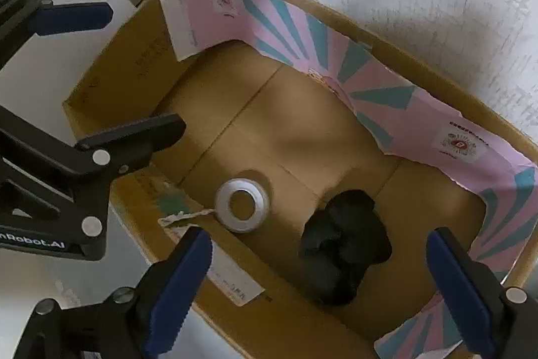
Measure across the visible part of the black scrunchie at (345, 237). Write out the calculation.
Actual size ≈ 6.2 cm
Opposite edges: (304, 264), (386, 230)
Apparent size = √((386 − 304)² + (264 − 230)²) = 89 px
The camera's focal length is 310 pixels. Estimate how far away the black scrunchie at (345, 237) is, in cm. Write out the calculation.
Depth = focal length × actual size / apparent size = 310 × 6.2 / 89 = 21.6 cm
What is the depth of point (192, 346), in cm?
21.5
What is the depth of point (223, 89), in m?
0.274
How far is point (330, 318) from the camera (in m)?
0.198
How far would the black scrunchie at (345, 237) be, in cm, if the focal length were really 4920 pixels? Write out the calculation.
Depth = focal length × actual size / apparent size = 4920 × 6.2 / 89 = 342.7 cm
